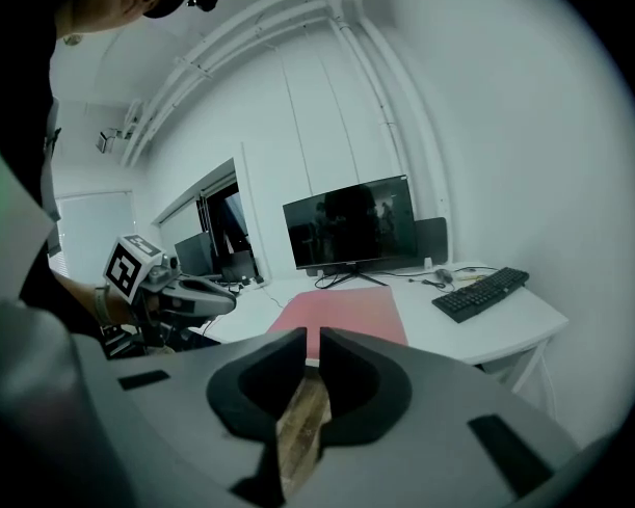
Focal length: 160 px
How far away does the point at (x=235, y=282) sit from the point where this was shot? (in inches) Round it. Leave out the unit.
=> 48
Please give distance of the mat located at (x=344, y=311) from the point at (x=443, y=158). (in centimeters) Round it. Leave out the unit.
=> 93
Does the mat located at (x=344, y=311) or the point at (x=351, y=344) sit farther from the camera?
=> mat located at (x=344, y=311)
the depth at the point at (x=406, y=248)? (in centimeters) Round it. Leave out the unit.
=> 66
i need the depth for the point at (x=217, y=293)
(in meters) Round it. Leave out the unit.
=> 0.21
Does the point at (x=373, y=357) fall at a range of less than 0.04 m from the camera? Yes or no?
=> no
